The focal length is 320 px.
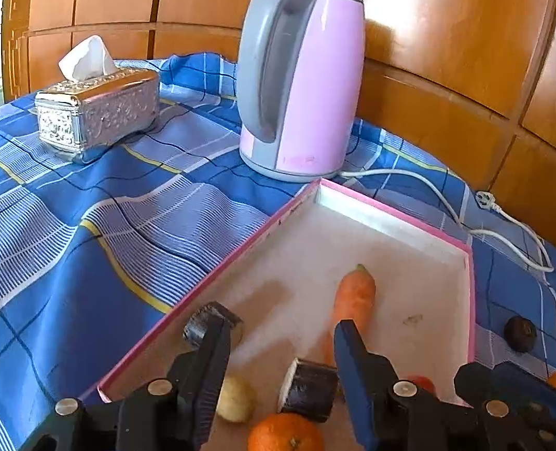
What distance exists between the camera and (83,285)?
186 mm

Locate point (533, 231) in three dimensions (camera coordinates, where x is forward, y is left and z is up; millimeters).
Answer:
(428, -449, -3)

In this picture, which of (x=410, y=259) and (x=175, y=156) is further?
(x=175, y=156)

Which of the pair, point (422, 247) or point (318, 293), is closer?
point (318, 293)

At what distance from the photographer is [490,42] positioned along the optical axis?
361 millimetres

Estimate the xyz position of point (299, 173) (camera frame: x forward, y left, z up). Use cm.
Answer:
(37.6, -2.5, 6.2)

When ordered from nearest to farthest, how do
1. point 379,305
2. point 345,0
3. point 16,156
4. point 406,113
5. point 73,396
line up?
point 73,396
point 379,305
point 345,0
point 16,156
point 406,113

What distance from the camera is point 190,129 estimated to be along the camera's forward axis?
46.4 cm

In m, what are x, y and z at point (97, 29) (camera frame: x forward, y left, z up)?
(0.648, 0.491, 0.545)

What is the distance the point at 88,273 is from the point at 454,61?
55.6 cm

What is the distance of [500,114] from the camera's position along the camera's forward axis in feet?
1.354

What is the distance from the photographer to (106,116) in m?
0.357

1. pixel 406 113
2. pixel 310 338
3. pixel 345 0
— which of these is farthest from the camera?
pixel 406 113

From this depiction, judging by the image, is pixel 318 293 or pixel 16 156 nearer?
pixel 318 293

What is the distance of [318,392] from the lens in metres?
0.145

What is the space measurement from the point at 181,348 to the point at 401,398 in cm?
14.4

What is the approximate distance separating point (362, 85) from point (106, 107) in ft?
1.324

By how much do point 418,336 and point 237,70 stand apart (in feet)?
0.934

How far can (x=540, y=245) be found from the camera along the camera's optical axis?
0.395 metres

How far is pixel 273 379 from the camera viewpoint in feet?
0.588

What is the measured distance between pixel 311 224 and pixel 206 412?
0.255m

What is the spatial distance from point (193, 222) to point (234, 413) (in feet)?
0.619

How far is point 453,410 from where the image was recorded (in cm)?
6.4
